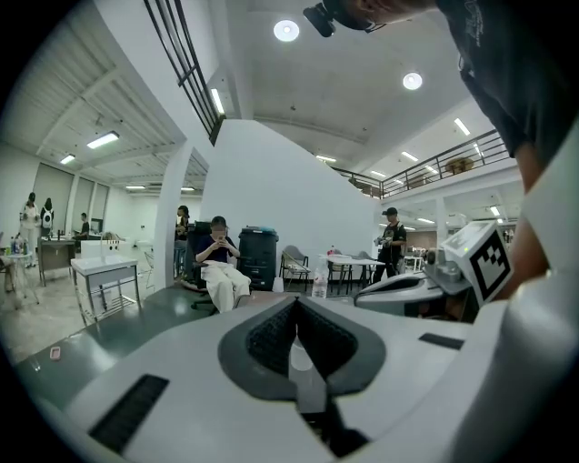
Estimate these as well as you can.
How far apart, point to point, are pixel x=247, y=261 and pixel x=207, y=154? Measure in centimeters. 233.5 centimeters
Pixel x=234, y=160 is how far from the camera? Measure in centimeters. 263.6 centimeters
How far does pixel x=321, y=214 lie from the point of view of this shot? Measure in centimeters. 289.2 centimeters
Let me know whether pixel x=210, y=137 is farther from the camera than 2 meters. Yes
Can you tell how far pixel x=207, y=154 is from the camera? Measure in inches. 93.0 inches
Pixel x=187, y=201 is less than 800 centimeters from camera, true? Yes
